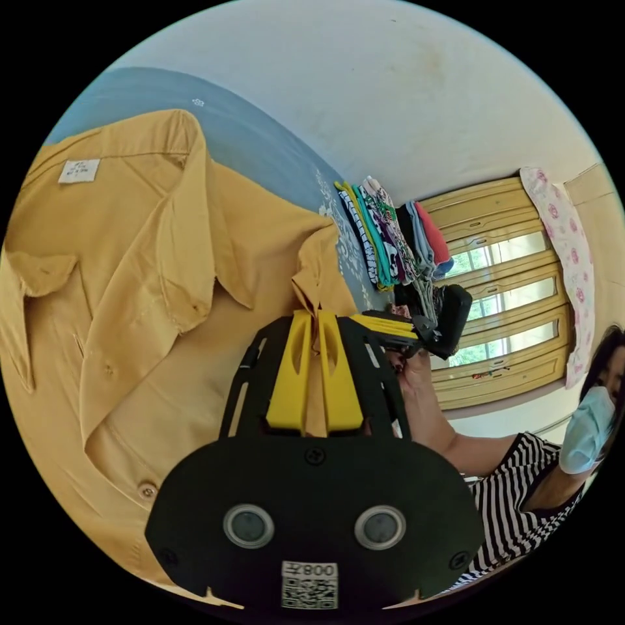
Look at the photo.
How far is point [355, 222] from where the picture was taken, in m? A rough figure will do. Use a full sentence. The camera is separated from point [355, 222] by 0.59 m.
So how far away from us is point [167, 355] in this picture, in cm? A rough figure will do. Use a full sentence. Along the camera's viewing axis, point [167, 355] is 10 cm out.
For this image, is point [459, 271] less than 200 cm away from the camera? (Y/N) Y
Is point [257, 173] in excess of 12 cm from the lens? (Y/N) Y
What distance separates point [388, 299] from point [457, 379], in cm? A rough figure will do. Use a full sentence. The distance of point [388, 299] from point [457, 379] is about 139 cm.
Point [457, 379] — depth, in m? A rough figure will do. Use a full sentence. From where the picture was taken, point [457, 379] is about 1.39 m away.
